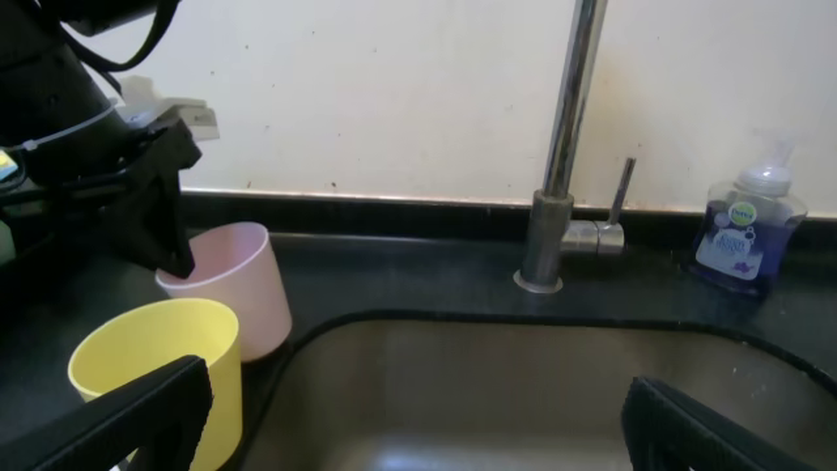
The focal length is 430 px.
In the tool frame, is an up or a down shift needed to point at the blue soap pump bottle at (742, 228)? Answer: Down.
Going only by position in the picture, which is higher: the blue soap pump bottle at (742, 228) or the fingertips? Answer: The blue soap pump bottle at (742, 228).
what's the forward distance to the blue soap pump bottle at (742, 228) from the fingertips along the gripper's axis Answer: Roughly 30.0 centimeters.
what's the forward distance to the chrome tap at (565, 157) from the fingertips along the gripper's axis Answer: Roughly 28.3 centimeters.
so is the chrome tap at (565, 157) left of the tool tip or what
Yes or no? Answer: No.
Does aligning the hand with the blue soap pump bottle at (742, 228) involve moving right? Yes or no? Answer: Yes.
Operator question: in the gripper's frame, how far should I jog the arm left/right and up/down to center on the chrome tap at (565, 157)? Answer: Right: 12.2 centimeters / down: 3.7 centimeters.
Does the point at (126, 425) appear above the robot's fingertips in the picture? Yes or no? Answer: No.
